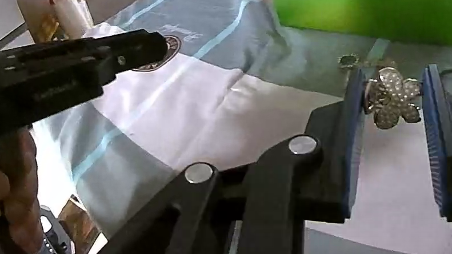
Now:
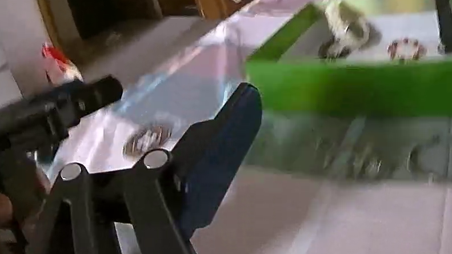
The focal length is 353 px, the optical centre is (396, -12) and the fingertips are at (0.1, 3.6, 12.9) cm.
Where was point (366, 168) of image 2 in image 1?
[390, 87]
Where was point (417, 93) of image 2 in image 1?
[443, 19]
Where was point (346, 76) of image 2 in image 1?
out of view
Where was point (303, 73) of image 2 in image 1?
out of view
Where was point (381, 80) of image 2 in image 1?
[407, 1]
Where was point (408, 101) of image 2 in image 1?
[433, 26]
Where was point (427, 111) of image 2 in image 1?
out of view
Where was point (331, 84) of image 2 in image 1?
[356, 0]
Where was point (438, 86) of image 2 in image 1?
out of view
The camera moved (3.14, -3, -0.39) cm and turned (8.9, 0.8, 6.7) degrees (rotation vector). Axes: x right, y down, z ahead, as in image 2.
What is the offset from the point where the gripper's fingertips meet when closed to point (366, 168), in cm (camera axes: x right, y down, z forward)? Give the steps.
In image 1: (390, 87)
Lens distortion: too large to triangulate
Depth by eye ≈ 29.8 cm
Right of the camera ≈ -2.8 cm
Down from the camera ≈ 16.9 cm
From the fingertips = (right, down, depth) - fingertips = (-2.8, 16.9, 29.8) - (0.1, 3.6, 12.9) = (-2.9, 13.3, 16.9) cm
Would the fingertips close on that exact spot? no
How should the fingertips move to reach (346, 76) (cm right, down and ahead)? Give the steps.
In image 1: out of view, so can't triangulate
Depth by eye ≈ 35.5 cm
Right of the camera ≈ -5.3 cm
Down from the camera ≈ 9.1 cm
From the fingertips = (right, down, depth) - fingertips = (-5.3, 9.1, 35.5) - (0.1, 3.6, 12.9) = (-5.4, 5.5, 22.6) cm
Would the fingertips close on that exact spot? no
